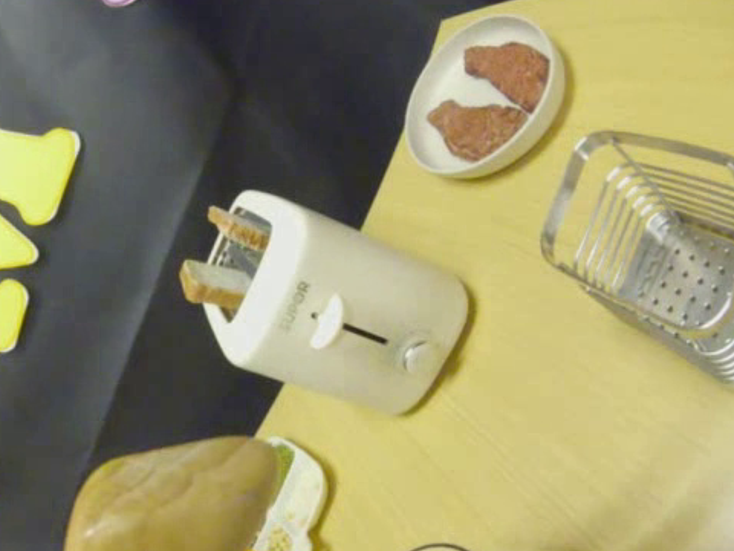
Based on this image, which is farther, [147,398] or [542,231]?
[147,398]

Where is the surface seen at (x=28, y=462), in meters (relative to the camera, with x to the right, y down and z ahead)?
(-0.496, 0.325, 0.565)

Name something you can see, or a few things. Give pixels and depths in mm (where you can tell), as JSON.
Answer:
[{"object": "wire chopstick holder", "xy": [676, 250]}, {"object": "wooden spoon", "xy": [165, 542], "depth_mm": 60}, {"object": "white toaster", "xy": [341, 305], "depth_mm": 316}]

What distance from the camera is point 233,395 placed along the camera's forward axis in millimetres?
671

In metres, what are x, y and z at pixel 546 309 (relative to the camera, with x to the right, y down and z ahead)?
(0.135, 0.022, 0.348)

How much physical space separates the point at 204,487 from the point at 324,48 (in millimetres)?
687

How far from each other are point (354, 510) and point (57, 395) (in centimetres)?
46.8

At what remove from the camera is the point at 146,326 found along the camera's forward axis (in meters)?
0.61

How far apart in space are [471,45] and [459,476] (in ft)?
1.56

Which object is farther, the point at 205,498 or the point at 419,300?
the point at 419,300

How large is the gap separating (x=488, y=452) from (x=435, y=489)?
58 mm

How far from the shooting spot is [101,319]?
587 mm

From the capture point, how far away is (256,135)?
0.62m

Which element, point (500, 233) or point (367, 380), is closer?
point (367, 380)

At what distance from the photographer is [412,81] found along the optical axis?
68.5 centimetres

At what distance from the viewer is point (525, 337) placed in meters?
0.35

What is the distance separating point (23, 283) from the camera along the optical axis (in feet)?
1.79

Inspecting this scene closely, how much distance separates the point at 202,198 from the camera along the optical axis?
0.61m
